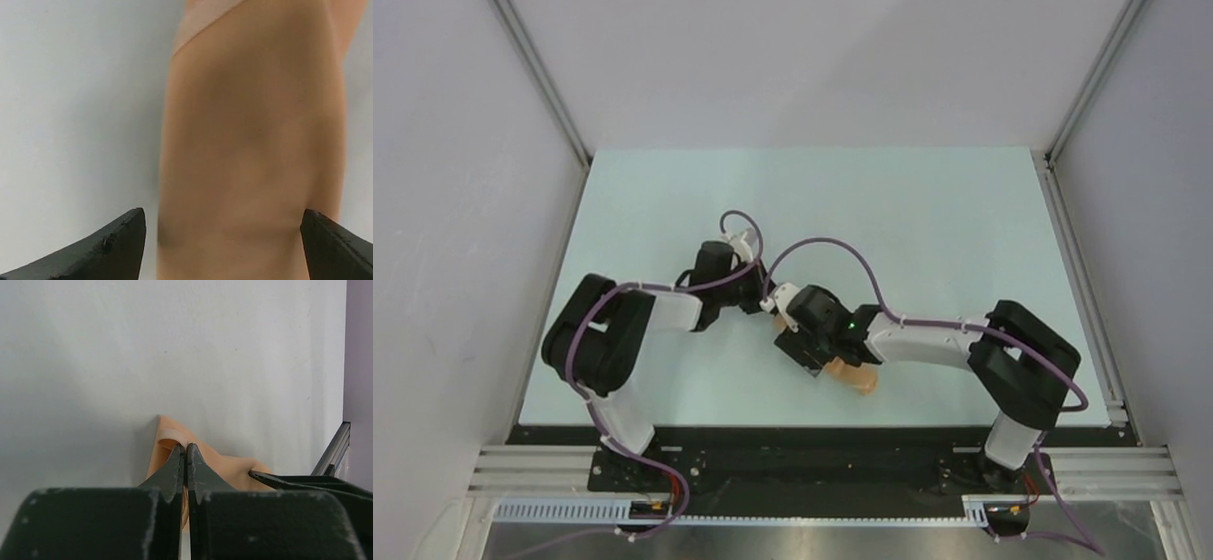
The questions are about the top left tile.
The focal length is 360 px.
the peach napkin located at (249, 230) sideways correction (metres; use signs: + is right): 0.011
